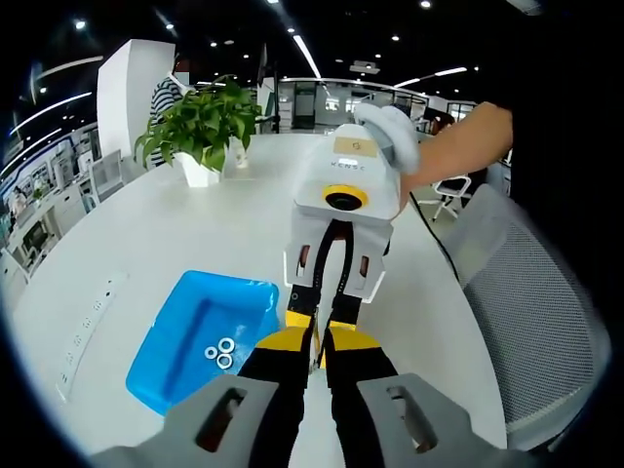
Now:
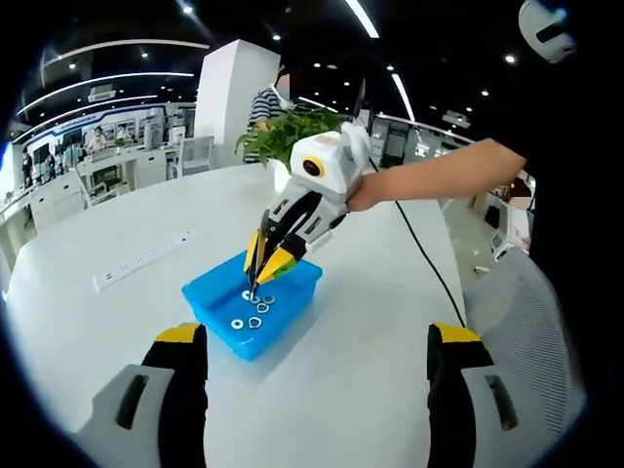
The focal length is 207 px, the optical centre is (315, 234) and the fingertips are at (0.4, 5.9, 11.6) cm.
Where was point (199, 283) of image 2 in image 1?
[140, 362]
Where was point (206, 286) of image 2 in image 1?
[150, 363]
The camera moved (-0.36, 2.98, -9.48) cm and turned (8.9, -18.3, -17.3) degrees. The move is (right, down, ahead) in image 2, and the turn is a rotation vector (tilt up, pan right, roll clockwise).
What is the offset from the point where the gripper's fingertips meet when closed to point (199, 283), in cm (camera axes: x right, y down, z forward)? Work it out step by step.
Same point in image 1: (140, 362)
Lens distortion: too large to triangulate
Depth by eye ≈ 23.8 cm
Right of the camera ≈ -15.5 cm
Down from the camera ≈ 6.5 cm
From the fingertips = (right, down, depth) − fingertips = (-15.5, 6.5, 23.8) − (0.4, 5.9, 11.6) = (-15.9, 0.6, 12.2) cm
Between the fingers? no
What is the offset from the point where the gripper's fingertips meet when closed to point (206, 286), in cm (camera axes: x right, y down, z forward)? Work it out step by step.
Same point in image 1: (150, 363)
Lens distortion: too large to triangulate
Depth by eye ≈ 25.0 cm
Right of the camera ≈ -15.2 cm
Down from the camera ≈ 7.1 cm
From the fingertips = (right, down, depth) − fingertips = (-15.2, 7.1, 25.0) − (0.4, 5.9, 11.6) = (-15.6, 1.2, 13.4) cm
Between the fingers? no
